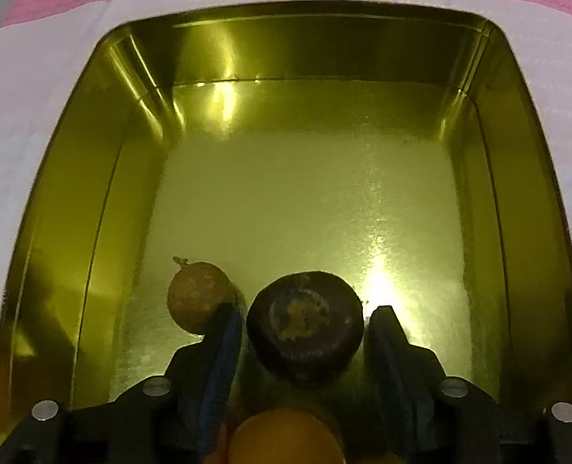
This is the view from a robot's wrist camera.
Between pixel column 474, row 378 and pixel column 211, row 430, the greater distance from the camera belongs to pixel column 474, row 378.
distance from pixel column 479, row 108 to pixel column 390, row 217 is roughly 7 cm
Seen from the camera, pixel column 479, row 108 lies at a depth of 16 cm.
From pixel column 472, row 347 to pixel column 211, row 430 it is 10 cm.
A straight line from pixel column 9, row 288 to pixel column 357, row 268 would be 13 cm long.
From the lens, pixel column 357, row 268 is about 14 cm away.
